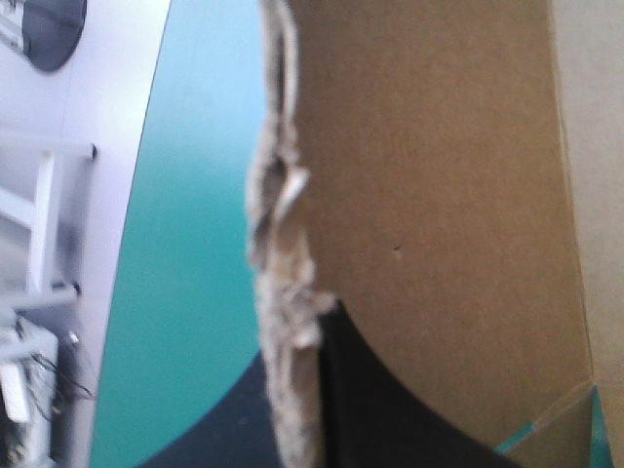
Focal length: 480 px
<question>Estimate the camera's range to the surface at (243, 420). Use a full sentence.</question>
<answer>From where the picture was taken, the surface at (243, 420) is about 6.9 cm away.</answer>
<question>I'd like to know the distance between the surface at (243, 420) and the surface at (381, 392). Use a full sentence.</question>
<answer>In the real scene, the surface at (243, 420) and the surface at (381, 392) are separated by 2.2 cm, point to point.</answer>
<question>Say the depth of the surface at (223, 443). Use a full sentence.</question>
<answer>Relative to the camera, the surface at (223, 443) sits at a depth of 6.4 cm.</answer>
<question>Q: distance between the surface at (172, 446) and the surface at (405, 397)? Use a full sentence.</question>
<answer>The direct distance between the surface at (172, 446) and the surface at (405, 397) works out to 3.5 cm.</answer>
<question>Has the surface at (172, 446) got more than 4.2 cm of space between it and the camera? Answer yes or no.</question>
<answer>yes</answer>
<question>Range to the surface at (405, 397)? Use a full sentence.</question>
<answer>From the lens, the surface at (405, 397) is about 7.6 cm away.</answer>
<question>How far away from the viewer does the surface at (353, 424) sit? Use a full sentence.</question>
<answer>The surface at (353, 424) lies at roughly 6.8 cm from the camera.</answer>
<question>Give me the range from the camera to the surface at (277, 430). Use a full sentence.</question>
<answer>The surface at (277, 430) appears at a camera distance of 6.7 cm.</answer>
